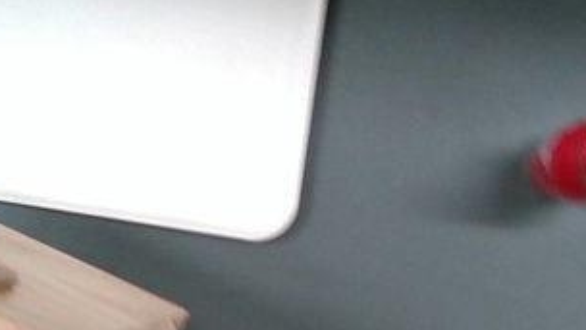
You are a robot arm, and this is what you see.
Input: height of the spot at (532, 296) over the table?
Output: 0.0 centimetres
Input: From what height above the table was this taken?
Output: 58.9 centimetres
